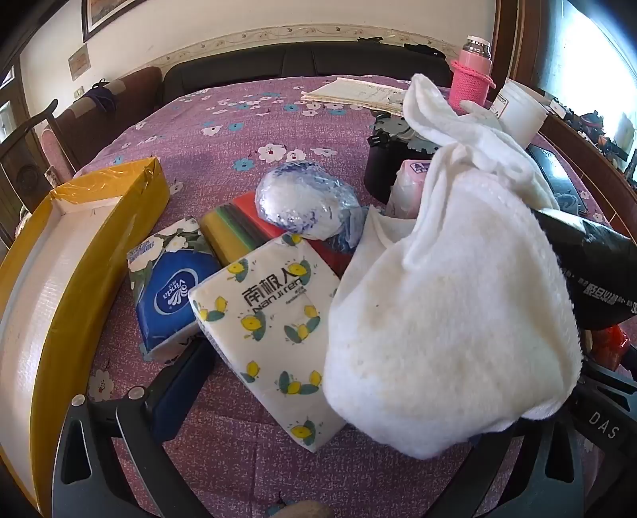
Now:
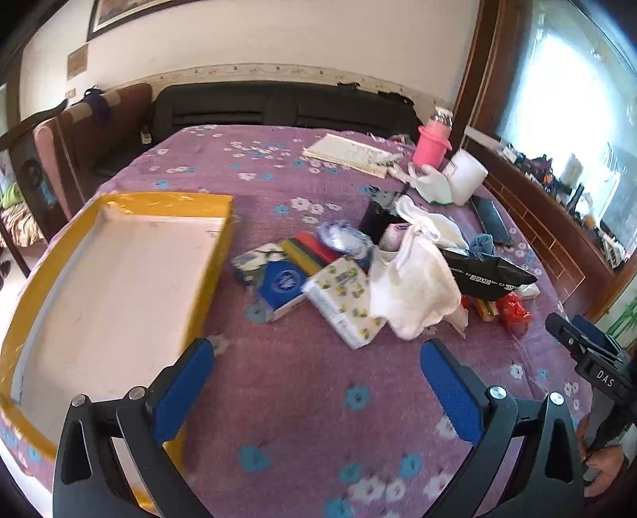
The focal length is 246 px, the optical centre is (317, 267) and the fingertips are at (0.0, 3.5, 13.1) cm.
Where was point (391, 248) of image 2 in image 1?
[407, 211]
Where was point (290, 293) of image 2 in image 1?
[177, 318]
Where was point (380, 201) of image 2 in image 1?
[389, 128]
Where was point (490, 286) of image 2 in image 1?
[612, 307]
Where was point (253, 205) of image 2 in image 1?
[207, 164]
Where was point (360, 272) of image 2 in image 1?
[319, 272]
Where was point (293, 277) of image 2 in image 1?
[188, 283]
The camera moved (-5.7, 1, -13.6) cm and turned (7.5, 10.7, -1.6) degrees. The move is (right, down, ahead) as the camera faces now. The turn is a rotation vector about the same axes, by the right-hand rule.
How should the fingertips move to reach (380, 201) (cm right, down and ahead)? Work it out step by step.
Same point in image 1: (389, 128)
Lens distortion: too large to triangulate
Depth by eye ~ 29.9 cm
Right of the camera ~ 7.9 cm
Down from the camera ~ -8.5 cm
From the fingertips = (right, down, depth) - fingertips = (7.9, -8.5, 29.9) - (0.0, 3.5, 13.1) = (7.9, -12.0, 16.8) cm
Between the fingers? no
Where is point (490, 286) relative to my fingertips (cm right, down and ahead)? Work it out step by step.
Same point in image 1: (612, 307)
Lens distortion: too large to triangulate
Depth by eye ~ 19.8 cm
Right of the camera ~ 17.0 cm
Down from the camera ~ 1.8 cm
From the fingertips = (right, down, depth) - fingertips = (17.0, 1.8, 19.8) - (0.0, 3.5, 13.1) = (17.0, -1.7, 6.7) cm
Between the fingers? no
